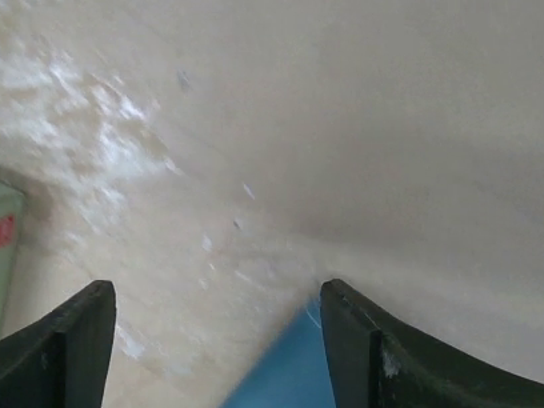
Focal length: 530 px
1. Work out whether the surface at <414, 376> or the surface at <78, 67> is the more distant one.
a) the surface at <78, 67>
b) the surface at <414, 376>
a
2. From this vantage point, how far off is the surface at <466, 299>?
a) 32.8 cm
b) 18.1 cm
b
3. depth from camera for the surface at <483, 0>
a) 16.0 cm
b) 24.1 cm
a
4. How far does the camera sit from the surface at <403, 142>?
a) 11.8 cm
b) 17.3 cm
b
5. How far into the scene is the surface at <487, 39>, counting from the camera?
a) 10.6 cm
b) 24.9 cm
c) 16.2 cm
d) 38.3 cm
c
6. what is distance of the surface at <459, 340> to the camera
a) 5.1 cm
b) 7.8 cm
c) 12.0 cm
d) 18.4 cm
d
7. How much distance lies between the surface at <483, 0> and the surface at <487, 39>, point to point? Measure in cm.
1.1 cm.
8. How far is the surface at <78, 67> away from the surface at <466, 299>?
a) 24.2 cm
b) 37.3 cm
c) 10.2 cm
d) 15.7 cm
d
